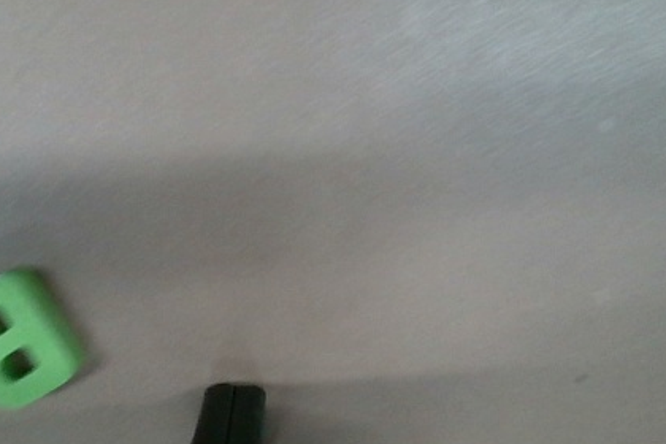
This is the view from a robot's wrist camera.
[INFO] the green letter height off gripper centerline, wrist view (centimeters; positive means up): +3
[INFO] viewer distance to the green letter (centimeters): 15
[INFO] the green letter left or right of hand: left
